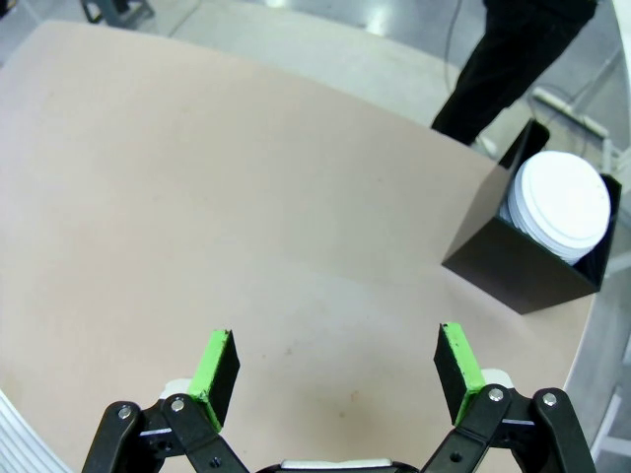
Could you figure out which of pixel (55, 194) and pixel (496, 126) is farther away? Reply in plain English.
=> Probably pixel (496, 126).
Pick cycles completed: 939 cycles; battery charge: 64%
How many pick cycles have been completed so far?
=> So far, 939 cycles have been completed.
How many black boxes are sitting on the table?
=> Just one
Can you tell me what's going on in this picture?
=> A two-fingered gripper reaches over a mostly bare beige table that has a black box holding round white items near its edge, with a person's dark-clothed leg in the background.
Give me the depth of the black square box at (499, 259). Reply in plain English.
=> Maybe 11.0 inches.
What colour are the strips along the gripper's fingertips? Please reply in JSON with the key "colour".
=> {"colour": "green"}
